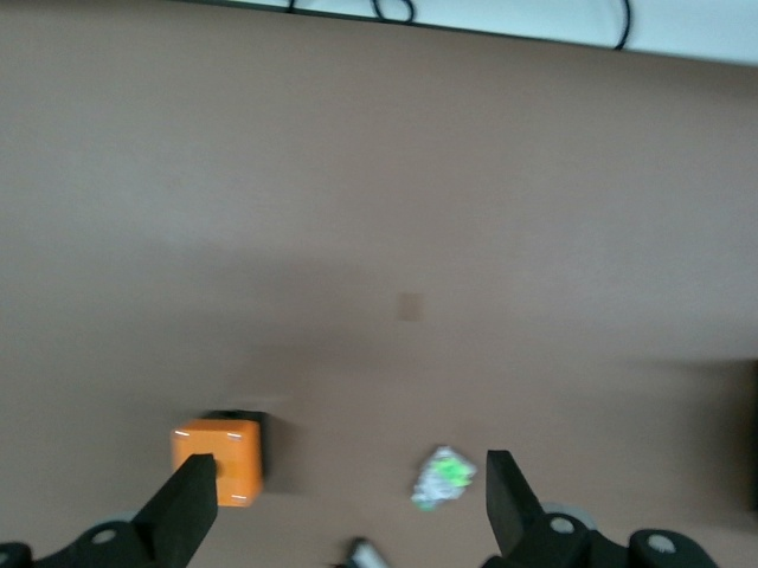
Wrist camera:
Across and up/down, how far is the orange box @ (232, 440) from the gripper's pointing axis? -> The gripper should go 0.137 meters to the left and 0.111 meters down.
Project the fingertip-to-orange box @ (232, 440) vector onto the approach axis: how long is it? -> About 0.275 meters, forward only.
